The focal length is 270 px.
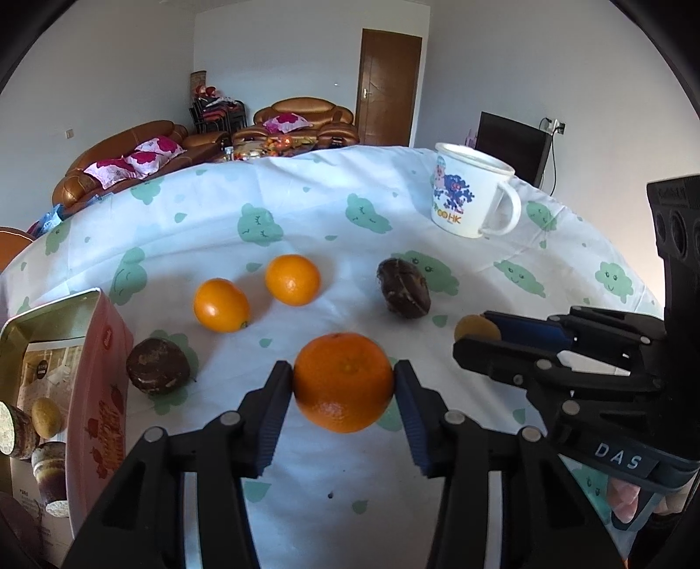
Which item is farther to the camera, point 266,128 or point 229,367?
point 266,128

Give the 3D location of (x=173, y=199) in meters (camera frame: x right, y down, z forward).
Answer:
(-0.179, -0.106, 0.229)

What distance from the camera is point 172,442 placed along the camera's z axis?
0.064 metres

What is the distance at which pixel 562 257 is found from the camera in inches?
10.24

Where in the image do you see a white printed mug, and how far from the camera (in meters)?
(470, 195), 0.250 meters

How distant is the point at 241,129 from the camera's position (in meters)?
2.683

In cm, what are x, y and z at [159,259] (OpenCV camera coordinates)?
(-17.4, -3.8, 20.9)

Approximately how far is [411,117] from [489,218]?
13.853 feet

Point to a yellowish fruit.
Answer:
[46,416]

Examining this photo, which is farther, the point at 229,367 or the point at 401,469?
the point at 229,367

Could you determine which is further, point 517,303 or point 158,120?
point 158,120

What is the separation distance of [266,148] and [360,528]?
2084mm

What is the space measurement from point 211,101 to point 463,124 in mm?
3293

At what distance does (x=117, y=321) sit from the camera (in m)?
0.134

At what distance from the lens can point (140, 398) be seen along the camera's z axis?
12.4 cm

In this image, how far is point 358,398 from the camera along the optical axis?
0.329 feet

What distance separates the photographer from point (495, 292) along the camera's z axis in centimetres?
21.7

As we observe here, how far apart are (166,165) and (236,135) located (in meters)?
1.173

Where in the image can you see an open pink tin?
(103,377)

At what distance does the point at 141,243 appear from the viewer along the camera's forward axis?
210mm

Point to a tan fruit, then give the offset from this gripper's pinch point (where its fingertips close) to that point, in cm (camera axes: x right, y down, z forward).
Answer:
(475, 328), offset (7.0, -2.0, -0.3)
